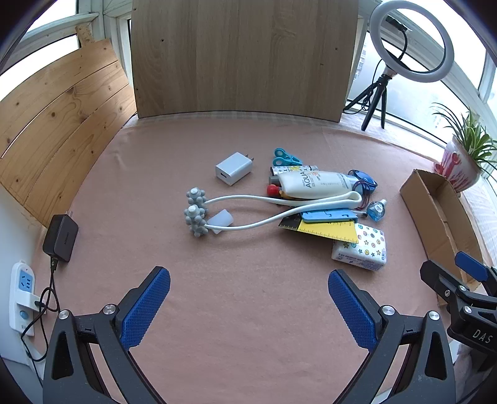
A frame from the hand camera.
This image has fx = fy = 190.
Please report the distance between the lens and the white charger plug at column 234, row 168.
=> About 26.4 cm.
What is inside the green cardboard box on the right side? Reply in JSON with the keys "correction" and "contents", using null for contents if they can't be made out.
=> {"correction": "The cardboard box on the right is brown, not green.", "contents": null}
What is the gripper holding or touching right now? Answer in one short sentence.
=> The gripper isn't holding anything; its jaws are open and empty.
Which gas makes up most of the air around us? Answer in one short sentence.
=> Nitrogen makes up most of the air around us.
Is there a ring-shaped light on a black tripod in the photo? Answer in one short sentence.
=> Yes, a ring-shaped light stands on a black tripod near the window.
